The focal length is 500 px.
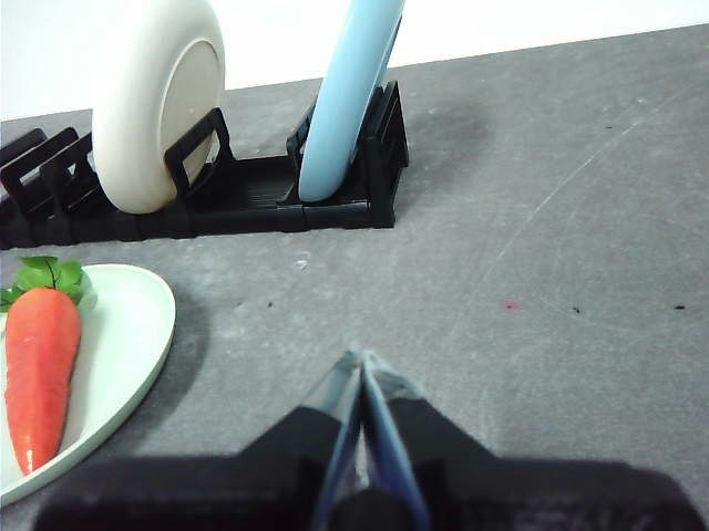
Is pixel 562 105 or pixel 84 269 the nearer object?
pixel 84 269

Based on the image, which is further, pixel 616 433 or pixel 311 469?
pixel 616 433

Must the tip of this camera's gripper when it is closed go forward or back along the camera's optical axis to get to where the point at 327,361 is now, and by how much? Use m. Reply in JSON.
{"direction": "forward", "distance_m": 0.158}

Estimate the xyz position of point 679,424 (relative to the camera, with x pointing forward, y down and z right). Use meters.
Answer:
(0.219, 0.070, 0.138)

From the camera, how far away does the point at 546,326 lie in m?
0.279

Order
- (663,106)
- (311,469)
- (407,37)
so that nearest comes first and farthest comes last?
(311,469) < (663,106) < (407,37)

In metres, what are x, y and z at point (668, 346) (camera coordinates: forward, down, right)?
(0.252, 0.042, 0.153)

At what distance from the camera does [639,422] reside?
224 mm

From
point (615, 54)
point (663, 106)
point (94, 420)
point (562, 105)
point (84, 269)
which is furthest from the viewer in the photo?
point (615, 54)

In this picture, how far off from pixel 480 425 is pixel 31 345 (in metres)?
0.262

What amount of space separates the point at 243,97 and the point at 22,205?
36.5 centimetres

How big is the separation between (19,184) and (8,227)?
0.046 m

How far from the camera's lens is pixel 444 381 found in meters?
0.264

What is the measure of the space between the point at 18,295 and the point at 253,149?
0.997 ft

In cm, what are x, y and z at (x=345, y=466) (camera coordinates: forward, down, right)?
(9.9, 4.0, -0.4)

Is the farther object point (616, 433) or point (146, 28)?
point (146, 28)

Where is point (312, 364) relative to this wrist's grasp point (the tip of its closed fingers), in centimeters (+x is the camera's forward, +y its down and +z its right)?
(15.8, 3.3, -2.9)

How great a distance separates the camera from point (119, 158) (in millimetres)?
362

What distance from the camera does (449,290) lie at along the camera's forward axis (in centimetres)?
32.0

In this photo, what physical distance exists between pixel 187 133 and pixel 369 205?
0.577 ft

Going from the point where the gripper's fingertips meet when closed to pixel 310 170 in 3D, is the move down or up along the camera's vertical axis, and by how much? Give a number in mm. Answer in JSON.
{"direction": "up", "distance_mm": 94}

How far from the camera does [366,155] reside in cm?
36.2

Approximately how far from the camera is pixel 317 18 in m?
0.710

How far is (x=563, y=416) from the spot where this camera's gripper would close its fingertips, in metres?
0.144

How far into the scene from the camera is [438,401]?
0.834 ft

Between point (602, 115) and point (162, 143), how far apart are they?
394 mm

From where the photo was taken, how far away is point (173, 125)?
1.325ft
